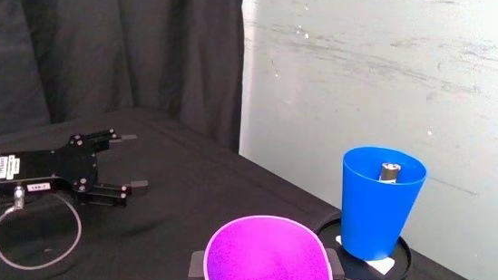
(1) What gripper opening do I need for the blue cup at (382, 212)?
A) 2.7 cm
B) 1.4 cm
C) 5.4 cm
D) 10.7 cm
Solution: C
(2) Give an estimate of the overall length of the blue cup at (382, 212).
A) 4.5 cm
B) 9.6 cm
Solution: B
(3) How far is the purple cup at (265, 278) from where the picture was taken?
A) 62.4 cm
B) 16.8 cm
C) 26.0 cm
D) 40.3 cm
Solution: B
(4) Could you estimate how far the blue cup at (382, 212) is from the camera?
A) 26.8 cm
B) 53.9 cm
Solution: A
